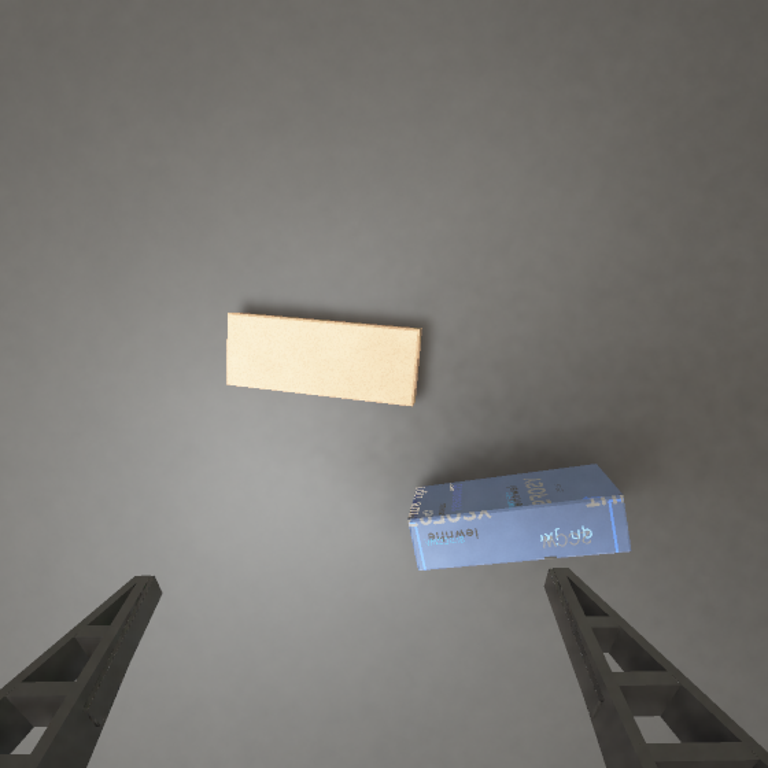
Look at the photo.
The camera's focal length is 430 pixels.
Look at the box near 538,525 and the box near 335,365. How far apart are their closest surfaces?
0.04 m

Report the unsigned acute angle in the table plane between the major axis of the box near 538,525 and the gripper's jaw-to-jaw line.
11°

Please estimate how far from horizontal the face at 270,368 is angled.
0°

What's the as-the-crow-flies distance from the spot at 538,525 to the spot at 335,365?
0.10 m

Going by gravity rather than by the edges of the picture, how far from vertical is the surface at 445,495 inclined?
0°

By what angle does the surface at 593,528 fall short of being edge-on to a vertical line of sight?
90°

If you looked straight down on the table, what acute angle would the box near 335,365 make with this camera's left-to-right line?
5°

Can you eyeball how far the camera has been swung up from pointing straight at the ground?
14°

